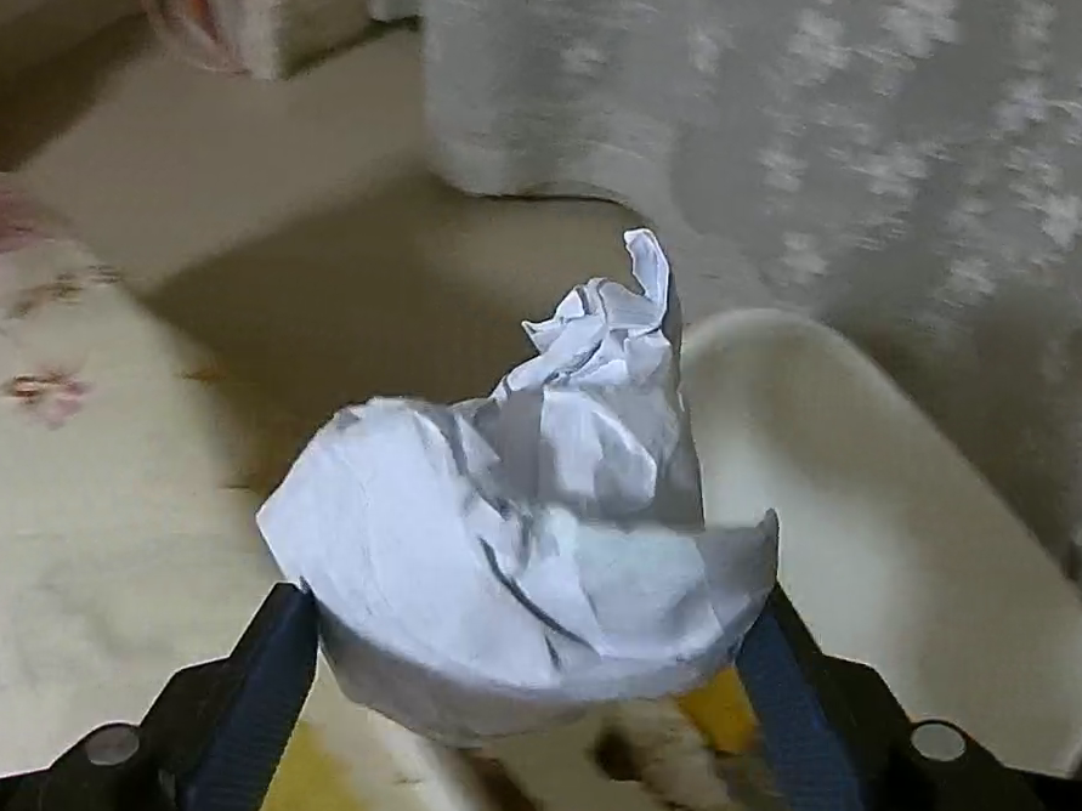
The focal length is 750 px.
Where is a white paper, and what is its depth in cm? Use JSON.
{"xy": [510, 560], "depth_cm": 9.1}
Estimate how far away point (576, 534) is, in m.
0.088
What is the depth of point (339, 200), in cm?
72.8
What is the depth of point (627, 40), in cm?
54.9
